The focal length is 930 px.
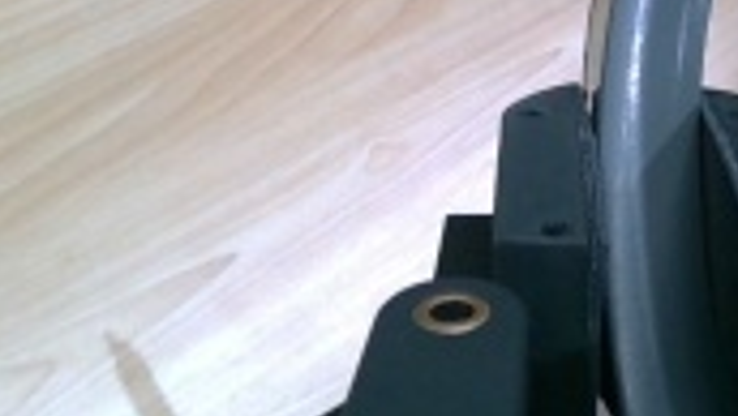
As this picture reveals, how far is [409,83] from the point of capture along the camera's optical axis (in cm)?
42.1

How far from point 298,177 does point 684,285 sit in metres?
0.321

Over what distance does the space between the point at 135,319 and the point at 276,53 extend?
0.127 m

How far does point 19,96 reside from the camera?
40.7 centimetres

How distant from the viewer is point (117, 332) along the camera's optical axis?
0.374 metres

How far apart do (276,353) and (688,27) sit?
0.297m

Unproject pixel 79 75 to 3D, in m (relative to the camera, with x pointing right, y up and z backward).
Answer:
(-0.117, 0.056, -0.413)

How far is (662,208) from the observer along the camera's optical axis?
8.8cm

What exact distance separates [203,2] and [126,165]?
84 mm

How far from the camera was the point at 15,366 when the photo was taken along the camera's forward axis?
0.368 metres

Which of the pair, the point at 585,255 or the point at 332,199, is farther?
the point at 332,199

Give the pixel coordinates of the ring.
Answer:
(658, 32)

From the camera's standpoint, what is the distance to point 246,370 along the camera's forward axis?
0.371 meters

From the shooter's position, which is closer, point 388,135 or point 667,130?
point 667,130

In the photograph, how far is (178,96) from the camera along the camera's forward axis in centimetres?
41.2

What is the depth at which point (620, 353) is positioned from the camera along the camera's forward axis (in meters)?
0.084

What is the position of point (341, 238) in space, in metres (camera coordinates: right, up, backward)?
(-0.009, -0.012, -0.392)
